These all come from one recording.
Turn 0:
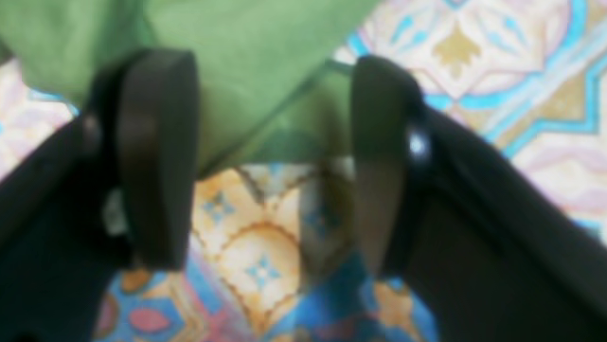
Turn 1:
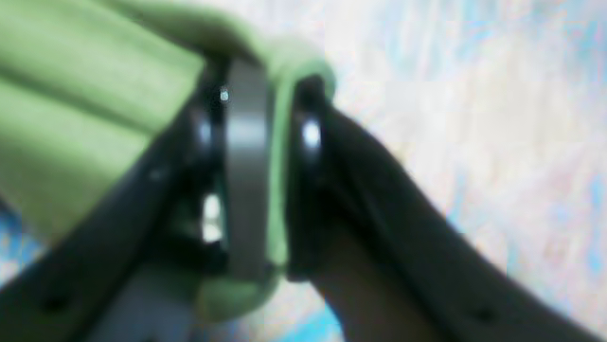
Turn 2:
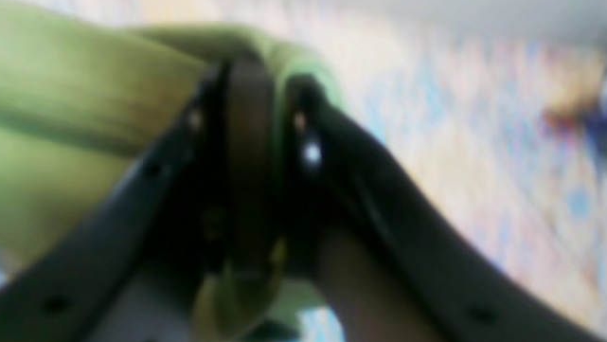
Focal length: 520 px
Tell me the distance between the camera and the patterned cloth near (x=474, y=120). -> 58.1 cm
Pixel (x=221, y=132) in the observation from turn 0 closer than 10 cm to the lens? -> no
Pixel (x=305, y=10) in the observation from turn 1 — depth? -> 42.3 cm
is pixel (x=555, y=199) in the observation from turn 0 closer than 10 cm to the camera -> no
